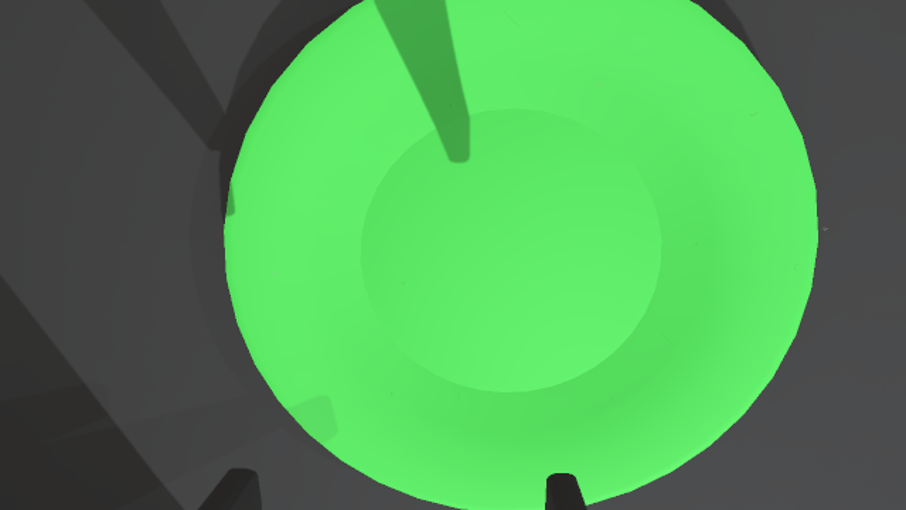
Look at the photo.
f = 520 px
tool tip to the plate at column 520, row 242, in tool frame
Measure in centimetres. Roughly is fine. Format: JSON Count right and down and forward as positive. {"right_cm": 3, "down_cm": -3, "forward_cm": 9}
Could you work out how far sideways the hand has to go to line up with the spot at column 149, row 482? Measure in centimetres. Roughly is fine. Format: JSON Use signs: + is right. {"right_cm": -13}
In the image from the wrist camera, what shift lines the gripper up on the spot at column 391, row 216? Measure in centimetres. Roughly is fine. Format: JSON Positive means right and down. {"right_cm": -1, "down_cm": -4}
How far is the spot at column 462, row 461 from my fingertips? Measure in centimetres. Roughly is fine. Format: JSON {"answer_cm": 9}
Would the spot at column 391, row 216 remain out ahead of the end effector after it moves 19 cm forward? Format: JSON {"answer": false}
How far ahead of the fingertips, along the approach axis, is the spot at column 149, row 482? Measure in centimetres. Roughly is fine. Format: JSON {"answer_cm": 10}
